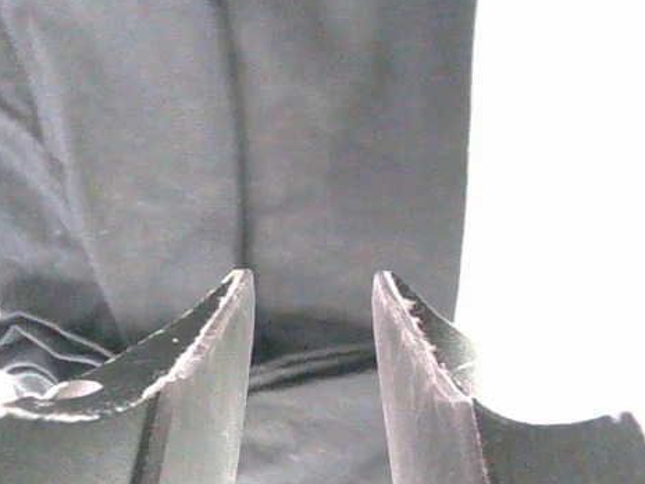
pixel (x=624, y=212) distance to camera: 0.179 meters
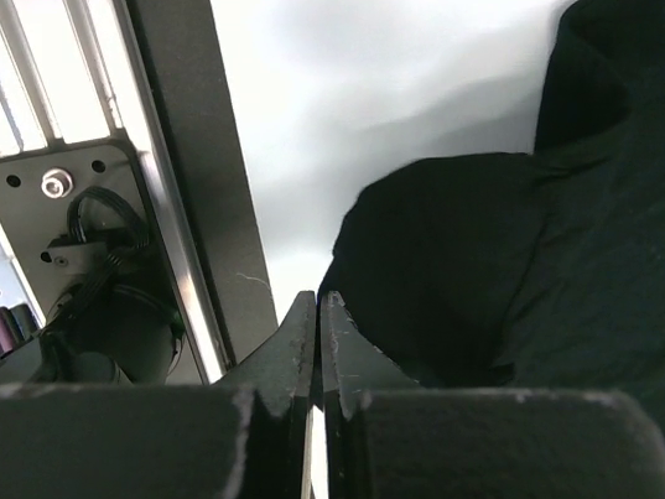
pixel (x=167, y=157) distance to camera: 0.238 meters
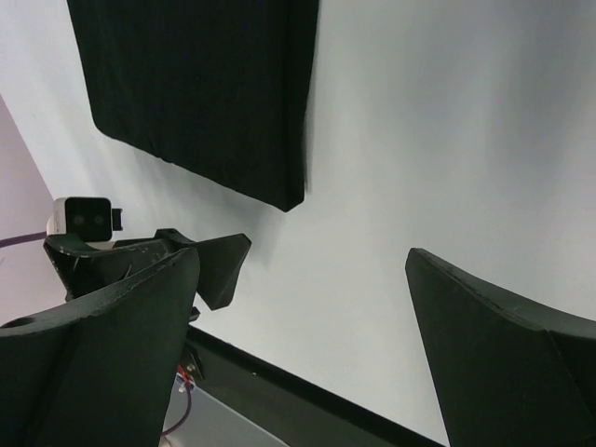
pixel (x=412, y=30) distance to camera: 0.193 meters
